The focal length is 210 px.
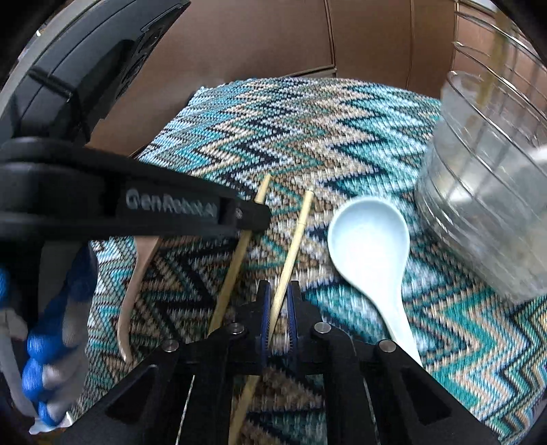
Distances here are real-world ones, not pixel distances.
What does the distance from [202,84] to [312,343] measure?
0.41 m

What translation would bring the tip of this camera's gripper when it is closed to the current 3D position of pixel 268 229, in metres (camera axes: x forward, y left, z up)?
(0.015, 0.008, 0.039)

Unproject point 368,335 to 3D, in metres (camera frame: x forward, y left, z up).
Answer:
(0.101, -0.050, -0.057)

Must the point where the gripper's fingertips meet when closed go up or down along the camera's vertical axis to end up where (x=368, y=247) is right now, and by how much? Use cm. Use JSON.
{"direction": "up", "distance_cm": 2.9}

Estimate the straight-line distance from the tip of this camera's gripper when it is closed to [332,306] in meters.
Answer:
0.03

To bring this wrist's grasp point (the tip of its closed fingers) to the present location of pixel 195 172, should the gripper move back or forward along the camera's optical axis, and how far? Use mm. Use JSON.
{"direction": "forward", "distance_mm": 62}

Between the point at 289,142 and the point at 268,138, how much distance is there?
0.89 inches

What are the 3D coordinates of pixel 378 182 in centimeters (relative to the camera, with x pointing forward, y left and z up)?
(14.3, -7.5, 3.8)

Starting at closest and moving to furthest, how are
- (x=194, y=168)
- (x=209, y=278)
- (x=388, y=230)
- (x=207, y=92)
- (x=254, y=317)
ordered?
(x=254, y=317)
(x=388, y=230)
(x=209, y=278)
(x=194, y=168)
(x=207, y=92)

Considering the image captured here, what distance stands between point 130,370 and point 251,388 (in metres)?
0.11

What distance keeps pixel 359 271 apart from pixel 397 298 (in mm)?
28

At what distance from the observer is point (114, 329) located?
133mm

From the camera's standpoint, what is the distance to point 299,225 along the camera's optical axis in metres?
0.14

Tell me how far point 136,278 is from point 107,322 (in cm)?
6.7

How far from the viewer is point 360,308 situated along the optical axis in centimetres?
10.9

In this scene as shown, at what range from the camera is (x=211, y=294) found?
131 mm

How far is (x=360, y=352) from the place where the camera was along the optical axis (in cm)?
6.6

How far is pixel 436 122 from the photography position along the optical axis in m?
0.16

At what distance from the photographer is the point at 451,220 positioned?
0.09m

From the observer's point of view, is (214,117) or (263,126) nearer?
(263,126)

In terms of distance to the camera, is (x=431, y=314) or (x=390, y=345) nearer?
(x=390, y=345)

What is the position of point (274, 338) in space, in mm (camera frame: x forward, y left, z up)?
(111, 2, -60)

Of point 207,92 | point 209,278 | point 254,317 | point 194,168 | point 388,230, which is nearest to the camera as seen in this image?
point 254,317

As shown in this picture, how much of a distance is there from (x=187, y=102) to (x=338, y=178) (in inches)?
13.09

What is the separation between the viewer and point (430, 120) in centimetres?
16.0

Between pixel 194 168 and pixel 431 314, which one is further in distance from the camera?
pixel 194 168

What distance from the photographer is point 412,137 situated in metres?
0.16
